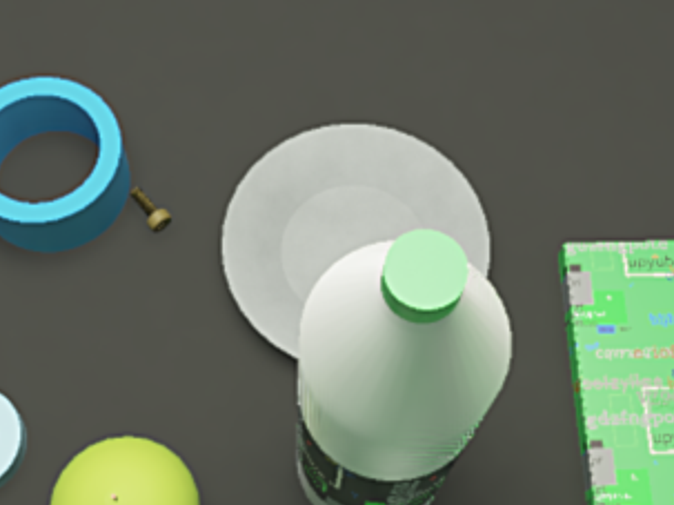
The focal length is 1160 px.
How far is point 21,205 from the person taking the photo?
701 mm

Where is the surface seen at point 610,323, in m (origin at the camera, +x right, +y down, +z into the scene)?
(0.168, 0.044, 0.716)

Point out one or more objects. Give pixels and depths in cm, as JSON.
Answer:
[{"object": "bottle", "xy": [394, 377], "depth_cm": 44.4}]

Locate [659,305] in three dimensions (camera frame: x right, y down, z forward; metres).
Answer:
(0.199, 0.033, 0.722)

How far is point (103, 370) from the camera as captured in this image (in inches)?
28.07

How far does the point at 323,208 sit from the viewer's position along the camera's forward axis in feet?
2.48

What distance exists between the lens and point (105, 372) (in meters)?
0.71

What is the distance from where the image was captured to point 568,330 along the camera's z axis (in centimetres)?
73.0

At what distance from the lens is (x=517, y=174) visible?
0.77 metres

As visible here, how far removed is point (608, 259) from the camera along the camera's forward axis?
733 mm

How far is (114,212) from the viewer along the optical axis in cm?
74.3
